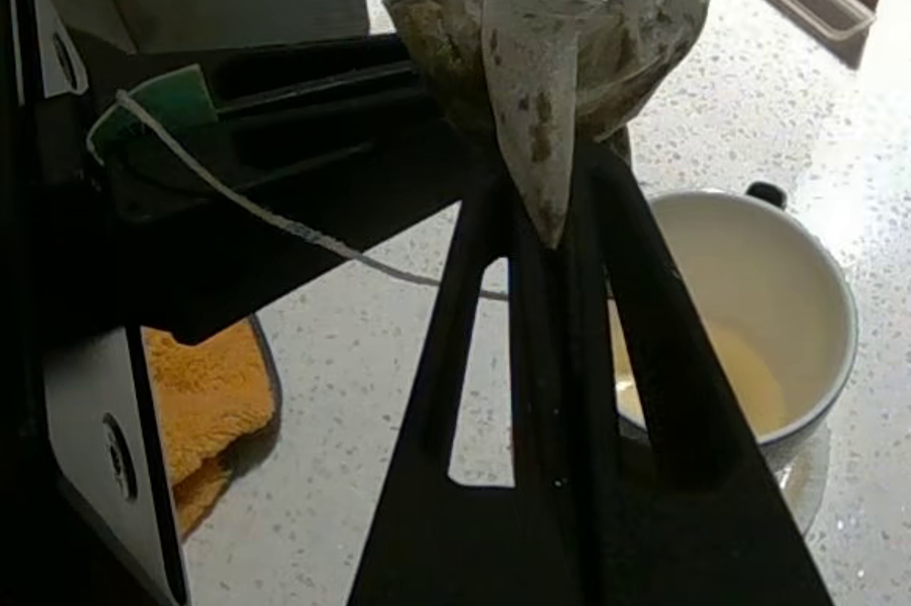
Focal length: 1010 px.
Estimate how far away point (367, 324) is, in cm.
43.0
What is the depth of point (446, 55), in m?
0.119
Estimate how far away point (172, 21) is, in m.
0.386
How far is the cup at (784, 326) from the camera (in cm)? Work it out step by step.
Real span ≈ 8.1 cm
Opposite edges: (723, 192), (825, 417)
Span in pixels = √((825 − 723)² + (417 − 192)²) = 247 px
Distance = focal length × real span ÷ span in pixels = 1010 × 8.1 ÷ 247 = 33.1 cm
